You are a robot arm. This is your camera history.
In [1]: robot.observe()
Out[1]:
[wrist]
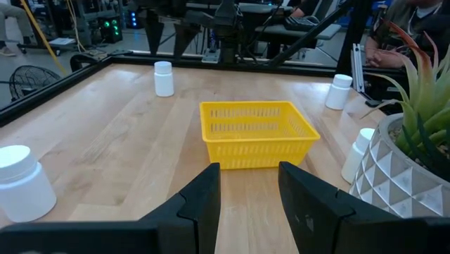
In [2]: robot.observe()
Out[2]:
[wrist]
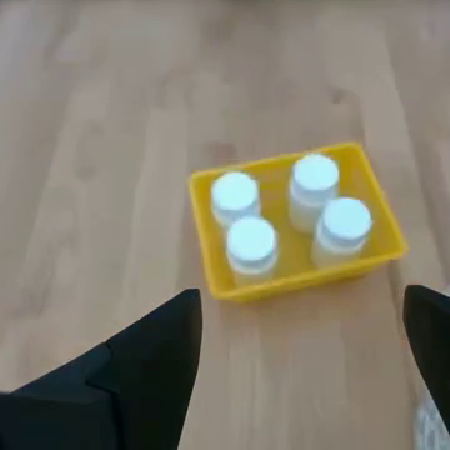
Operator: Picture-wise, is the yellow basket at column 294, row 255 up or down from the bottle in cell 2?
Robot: Down.
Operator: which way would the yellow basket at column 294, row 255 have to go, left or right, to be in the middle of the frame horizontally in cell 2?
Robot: Left.
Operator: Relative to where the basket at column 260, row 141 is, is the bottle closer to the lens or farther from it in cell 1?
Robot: Farther.
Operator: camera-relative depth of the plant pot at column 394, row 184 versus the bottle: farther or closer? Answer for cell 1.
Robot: Closer.
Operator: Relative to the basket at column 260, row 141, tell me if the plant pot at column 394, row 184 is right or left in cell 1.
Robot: Right.
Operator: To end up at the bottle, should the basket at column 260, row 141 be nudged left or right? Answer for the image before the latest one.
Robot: Left.
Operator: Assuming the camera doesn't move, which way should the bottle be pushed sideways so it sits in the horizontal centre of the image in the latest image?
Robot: Left.
